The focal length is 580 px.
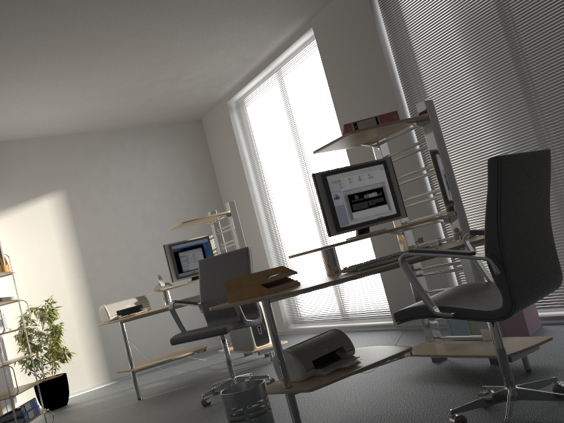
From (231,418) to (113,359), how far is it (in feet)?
15.1

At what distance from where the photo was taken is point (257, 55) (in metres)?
6.11

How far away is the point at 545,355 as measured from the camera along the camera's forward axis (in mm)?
3241

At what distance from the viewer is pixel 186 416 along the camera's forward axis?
4.02 m

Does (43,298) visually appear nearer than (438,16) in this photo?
No

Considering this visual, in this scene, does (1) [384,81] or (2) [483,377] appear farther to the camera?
(1) [384,81]

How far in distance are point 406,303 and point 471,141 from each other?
1573mm

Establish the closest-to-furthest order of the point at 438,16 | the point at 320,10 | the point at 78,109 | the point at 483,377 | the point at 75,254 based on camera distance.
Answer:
the point at 483,377 → the point at 438,16 → the point at 320,10 → the point at 78,109 → the point at 75,254

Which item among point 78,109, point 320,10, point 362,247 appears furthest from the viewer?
point 78,109

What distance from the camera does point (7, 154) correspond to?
6.64 meters

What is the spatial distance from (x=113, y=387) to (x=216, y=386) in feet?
7.86

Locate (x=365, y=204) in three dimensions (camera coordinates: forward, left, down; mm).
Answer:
(3404, -482, -42)

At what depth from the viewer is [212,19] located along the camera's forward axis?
16.3 ft

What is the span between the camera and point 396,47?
480 centimetres

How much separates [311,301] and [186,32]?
3.33m

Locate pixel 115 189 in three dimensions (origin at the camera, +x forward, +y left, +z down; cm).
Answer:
(717, 205, -27)

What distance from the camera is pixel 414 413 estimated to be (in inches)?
111

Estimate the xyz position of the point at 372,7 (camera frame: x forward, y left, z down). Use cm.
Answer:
(487, -75, -169)

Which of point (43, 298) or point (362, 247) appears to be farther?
point (43, 298)

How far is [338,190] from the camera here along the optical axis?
337 cm

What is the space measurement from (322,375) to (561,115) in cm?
227

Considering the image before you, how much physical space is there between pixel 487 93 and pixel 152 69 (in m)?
3.18

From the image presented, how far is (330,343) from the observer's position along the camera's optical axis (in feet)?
9.97
